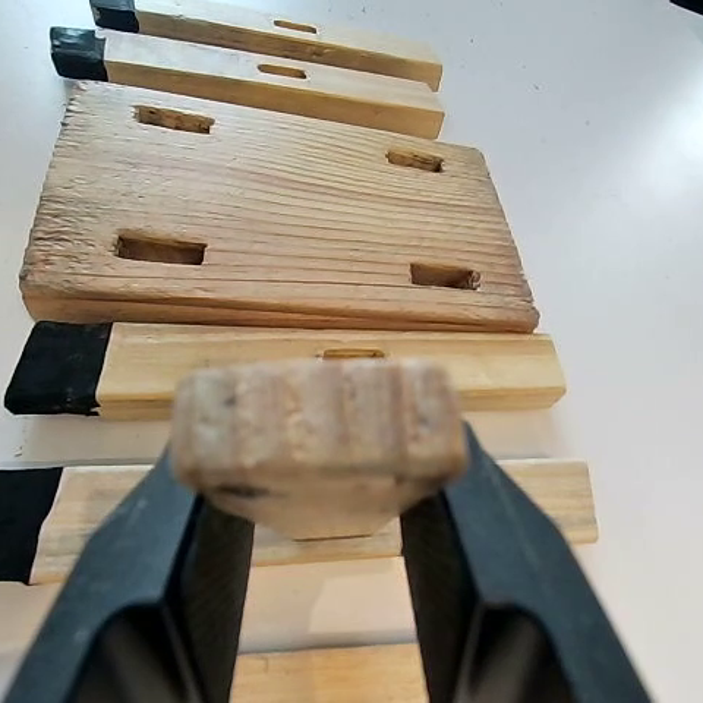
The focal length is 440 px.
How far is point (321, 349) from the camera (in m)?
0.167
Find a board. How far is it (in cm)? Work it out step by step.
Position in the image: (189, 208)
Endpoints: (40, 201), (503, 212)
Size in the image = √((503 - 40)² + (212 - 201)²) = 463 px
True size ≈ 20.2 cm
Depth = focal length × true size / size in the image = 440 × 20.2 / 463 = 19.2 cm
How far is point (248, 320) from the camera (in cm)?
16.7
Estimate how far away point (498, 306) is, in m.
0.195
